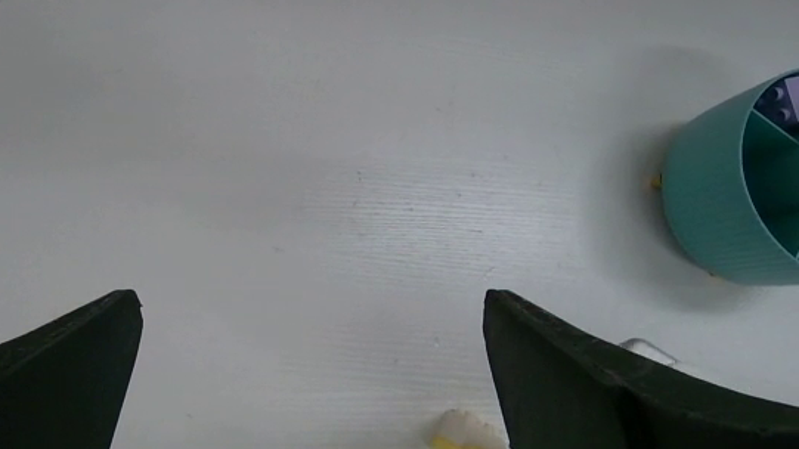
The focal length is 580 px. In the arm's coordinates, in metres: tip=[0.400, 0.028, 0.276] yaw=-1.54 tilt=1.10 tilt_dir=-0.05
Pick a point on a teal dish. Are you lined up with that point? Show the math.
Teal dish: pixel (731, 164)
Going straight down, the gripper lands at: (263, 336)
Gap right in the picture ≈ 0.301 m
Gap up in the picture ≈ 0.109 m
Picture right, in the arm's axes = (cos(yaw), sin(yaw)) = (cos(-1.54), sin(-1.54)) = (0.031, -1.000)
Picture up, in the arm's axes = (-sin(yaw), cos(yaw)) = (1.000, 0.031)
Move = gap right · picture right + gap up · picture up = 0.301 · (0.031, -1.000) + 0.109 · (1.000, 0.031) = (0.118, -0.298) m
New position = tip + move = (0.400, 0.028) + (0.118, -0.298) = (0.518, -0.270) m
Distance to move = √(0.118² + (-0.298)²) = 0.321 m
Lined up (within 0.02 m)? 0.321 ≥ 0.02, so no
